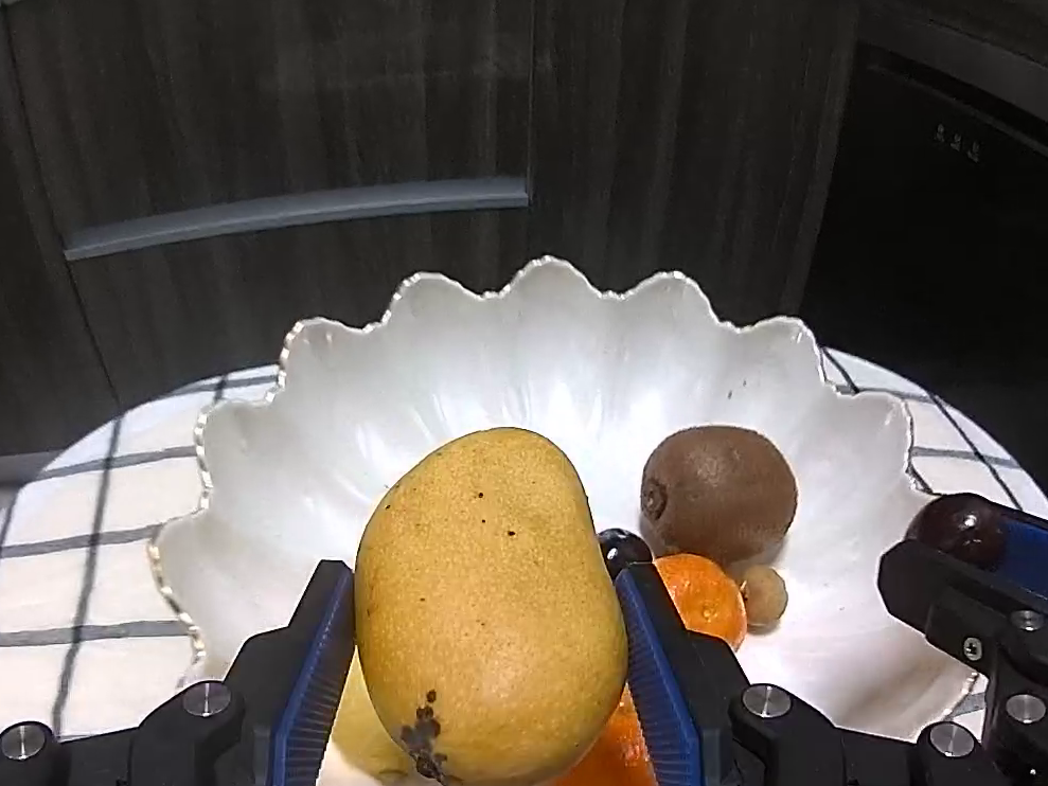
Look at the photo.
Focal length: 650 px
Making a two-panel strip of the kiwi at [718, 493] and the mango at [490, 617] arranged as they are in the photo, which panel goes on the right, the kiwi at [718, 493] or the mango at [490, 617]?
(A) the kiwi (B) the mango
(A)
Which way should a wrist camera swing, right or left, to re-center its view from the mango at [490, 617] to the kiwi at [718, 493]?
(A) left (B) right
(B)
